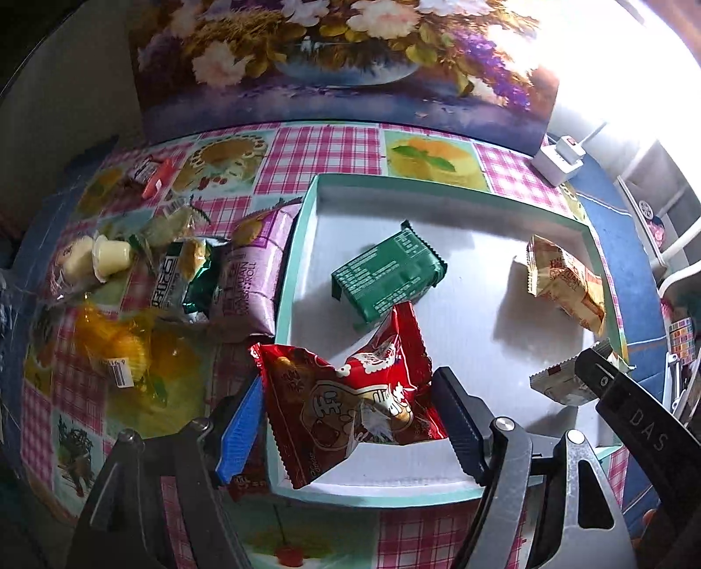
Prompt: Does pixel 471,116 fall at a range of less than 60 cm from the camera? (Y/N)
Response: Y

Prompt: Give the depth of pixel 263,254 relative to the camera.
Response: Looks like 16 cm.

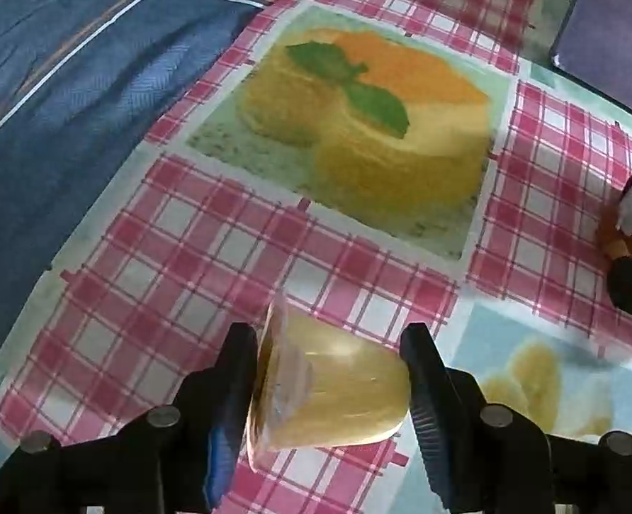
Prompt: Does pixel 35,232 fall at a range of less than 6.9 cm from the camera? (Y/N)
Response: N

Prompt: Give the depth of pixel 369,47 relative to the camera.
Response: Looks like 19 cm.

